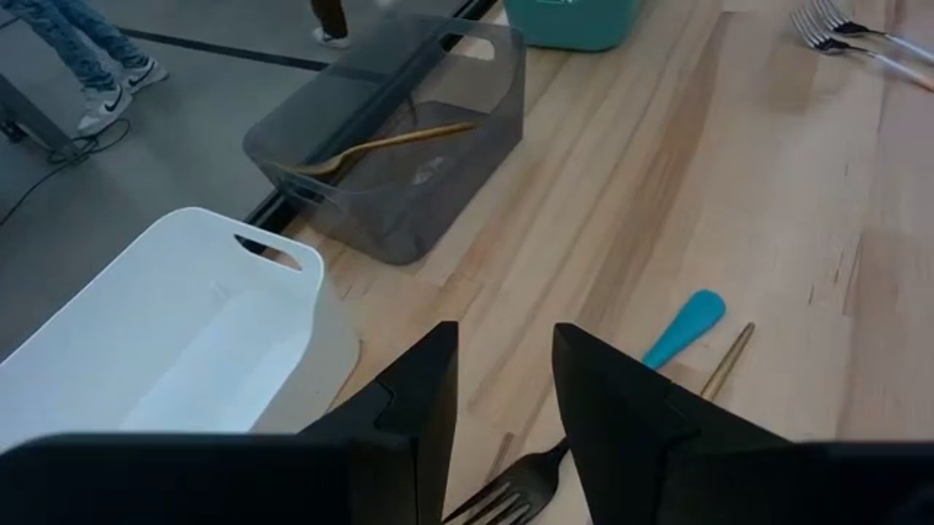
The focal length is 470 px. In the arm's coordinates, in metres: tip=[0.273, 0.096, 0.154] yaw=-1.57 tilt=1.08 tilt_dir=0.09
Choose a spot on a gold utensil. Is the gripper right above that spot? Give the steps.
Gold utensil: pixel (718, 378)
Going straight down, the gripper lands at: (545, 521)
Offset right in the picture ≈ 0.100 m
Offset up in the picture ≈ 0.066 m
Picture right, in the arm's axes = (cos(yaw), sin(yaw)) = (cos(-1.57), sin(-1.57)) = (0.001, -1.000)
Picture up, in the arm's axes = (-sin(yaw), cos(yaw)) = (1.000, 0.001)
Move = offset right × picture right + offset up × picture up = 0.100 × (0.001, -1.000) + 0.066 × (1.000, 0.001) = (0.066, -0.100) m
New position = tip + move = (0.273, 0.096) + (0.066, -0.100) = (0.339, -0.004) m
Distance to move = √(0.066² + (-0.100)²) = 0.120 m
Lined up (within 0.02 m)? 0.120 ≥ 0.02, so no
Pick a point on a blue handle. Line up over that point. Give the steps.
Blue handle: pixel (702, 312)
Going straight down, the gripper lands at: (545, 521)
Offset right in the picture ≈ 0.103 m
Offset up in the picture ≈ 0.106 m
Picture right, in the arm's axes = (cos(yaw), sin(yaw)) = (cos(-1.57), sin(-1.57)) = (0.001, -1.000)
Picture up, in the arm's axes = (-sin(yaw), cos(yaw)) = (1.000, 0.001)
Move = offset right × picture right + offset up × picture up = 0.103 × (0.001, -1.000) + 0.106 × (1.000, 0.001) = (0.106, -0.103) m
New position = tip + move = (0.273, 0.096) + (0.106, -0.103) = (0.379, -0.007) m
Distance to move = √(0.106² + (-0.103)²) = 0.148 m
Lined up before moving (within 0.02 m)? 0.148 ≥ 0.02, so no
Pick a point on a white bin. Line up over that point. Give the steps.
White bin: pixel (202, 343)
Going straight down, the gripper lands at: (545, 521)
Offset right in the picture ≈ -0.225 m
Offset up in the picture ≈ 0.117 m
Picture right, in the arm's axes = (cos(yaw), sin(yaw)) = (cos(-1.57), sin(-1.57)) = (0.001, -1.000)
Picture up, in the arm's axes = (-sin(yaw), cos(yaw)) = (1.000, 0.001)
Move = offset right × picture right + offset up × picture up = -0.225 × (0.001, -1.000) + 0.117 × (1.000, 0.001) = (0.117, 0.225) m
New position = tip + move = (0.273, 0.096) + (0.117, 0.225) = (0.390, 0.321) m
Distance to move = √(0.117² + 0.225²) = 0.254 m
Lined up before moving (within 0.02 m)? 0.254 ≥ 0.02, so no
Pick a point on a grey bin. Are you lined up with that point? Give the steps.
Grey bin: pixel (400, 86)
Going straight down, the gripper lands at: (545, 521)
Offset right in the picture ≈ -0.099 m
Offset up in the picture ≈ 0.371 m
Picture right, in the arm's axes = (cos(yaw), sin(yaw)) = (cos(-1.57), sin(-1.57)) = (0.001, -1.000)
Picture up, in the arm's axes = (-sin(yaw), cos(yaw)) = (1.000, 0.001)
Move = offset right × picture right + offset up × picture up = -0.099 × (0.001, -1.000) + 0.371 × (1.000, 0.001) = (0.371, 0.099) m
New position = tip + move = (0.273, 0.096) + (0.371, 0.099) = (0.644, 0.195) m
Distance to move = √(0.371² + 0.099²) = 0.384 m
Lined up (within 0.02 m)? 0.384 ≥ 0.02, so no
